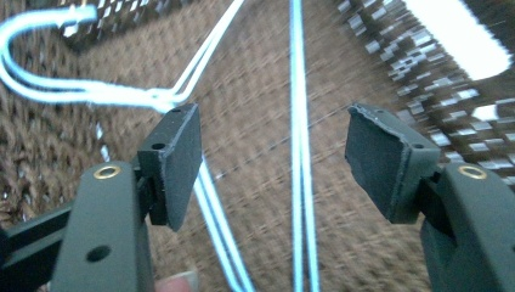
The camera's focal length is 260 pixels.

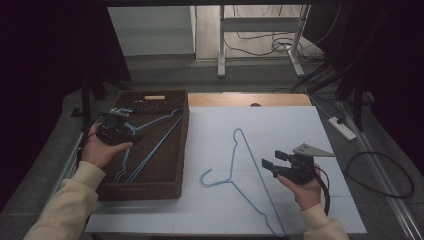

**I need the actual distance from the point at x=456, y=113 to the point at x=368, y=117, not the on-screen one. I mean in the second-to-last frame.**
Approx. 13.4cm

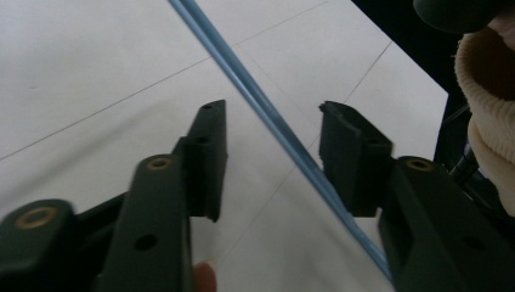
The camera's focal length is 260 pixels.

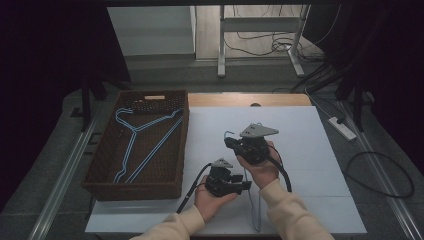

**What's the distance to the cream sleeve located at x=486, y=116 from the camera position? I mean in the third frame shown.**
Approx. 8.9cm

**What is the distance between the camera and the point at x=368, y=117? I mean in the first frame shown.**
Approx. 10.0cm

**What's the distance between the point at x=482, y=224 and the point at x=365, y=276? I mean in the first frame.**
Approx. 16.2cm

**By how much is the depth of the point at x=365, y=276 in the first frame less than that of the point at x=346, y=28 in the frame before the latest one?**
11.5cm

